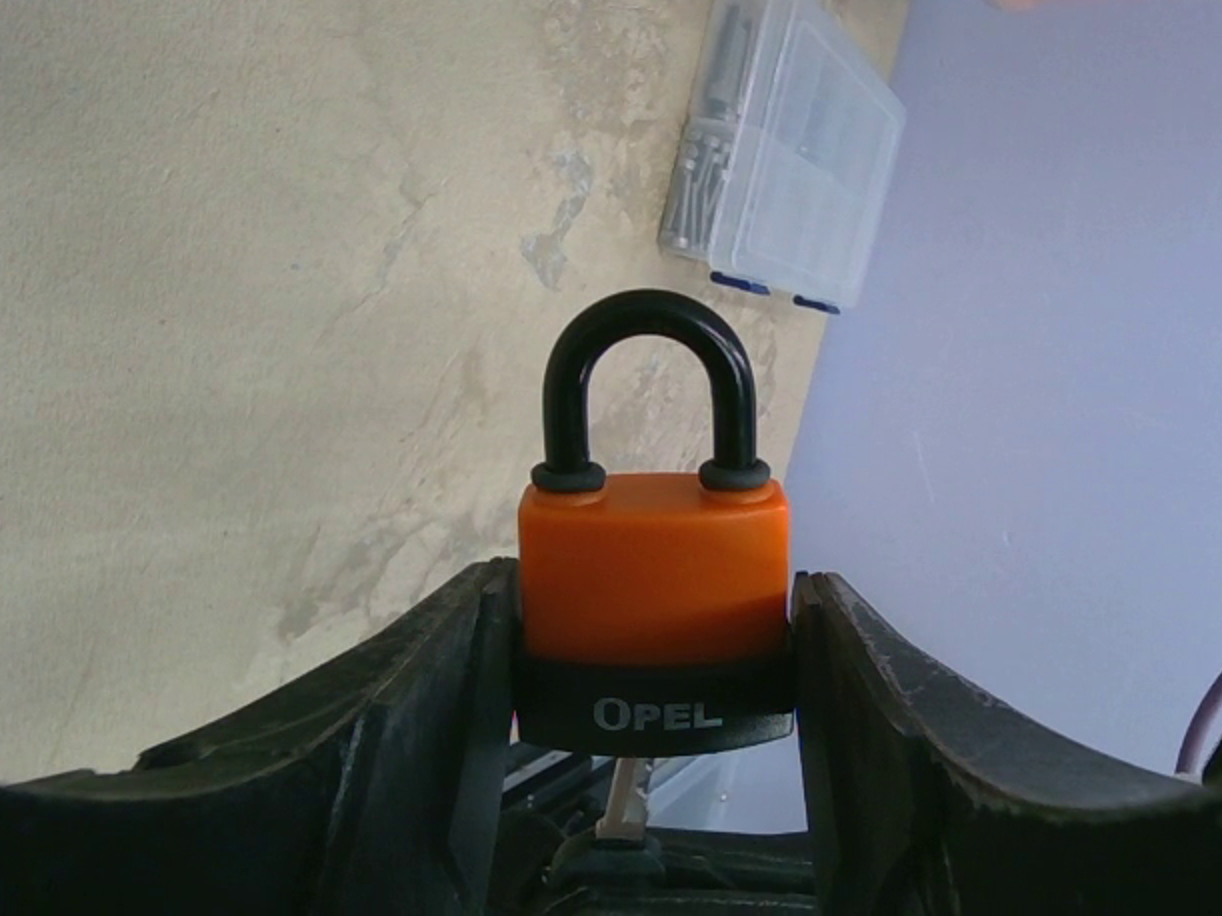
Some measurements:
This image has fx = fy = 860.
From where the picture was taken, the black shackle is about 12.3 centimeters away.
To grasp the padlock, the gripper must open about 4.0 centimeters.
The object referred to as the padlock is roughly 6.9 centimeters long.
